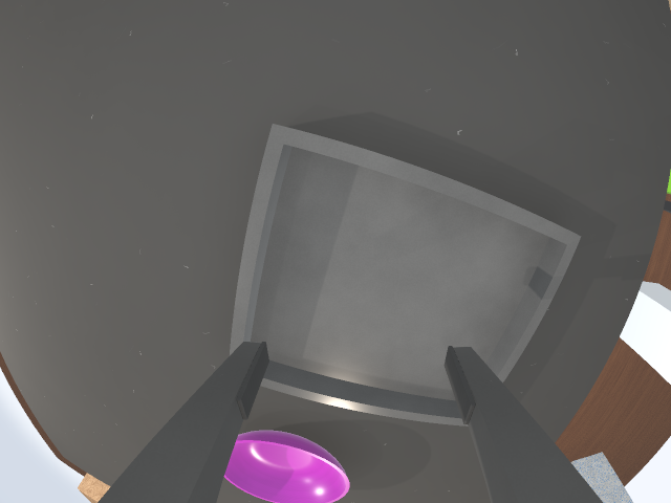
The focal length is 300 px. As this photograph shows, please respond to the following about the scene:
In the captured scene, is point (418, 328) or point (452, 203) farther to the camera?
point (418, 328)

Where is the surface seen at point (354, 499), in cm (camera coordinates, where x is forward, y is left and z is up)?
(24.8, -1.3, -26.5)

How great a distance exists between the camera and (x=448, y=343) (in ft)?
0.562

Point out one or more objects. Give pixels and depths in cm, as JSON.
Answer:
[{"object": "tray", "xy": [386, 278], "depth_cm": 16.1}, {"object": "bowl", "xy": [285, 468], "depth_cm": 22.8}]

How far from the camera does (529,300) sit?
15.0cm

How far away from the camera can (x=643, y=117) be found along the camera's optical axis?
0.113m

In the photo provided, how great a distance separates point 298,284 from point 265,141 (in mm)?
78

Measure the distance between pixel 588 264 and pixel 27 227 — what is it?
45.8 cm

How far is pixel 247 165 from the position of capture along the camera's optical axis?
151 mm

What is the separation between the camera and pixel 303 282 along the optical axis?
166 millimetres

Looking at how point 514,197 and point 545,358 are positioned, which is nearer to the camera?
point 514,197

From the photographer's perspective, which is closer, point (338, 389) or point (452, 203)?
point (452, 203)

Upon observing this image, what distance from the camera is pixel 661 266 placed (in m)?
1.022

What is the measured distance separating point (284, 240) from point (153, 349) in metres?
0.147

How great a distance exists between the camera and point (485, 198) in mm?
126

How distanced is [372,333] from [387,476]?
174 mm

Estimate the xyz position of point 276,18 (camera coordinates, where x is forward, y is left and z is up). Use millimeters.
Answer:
(125, 34, 122)

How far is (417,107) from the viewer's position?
135 mm
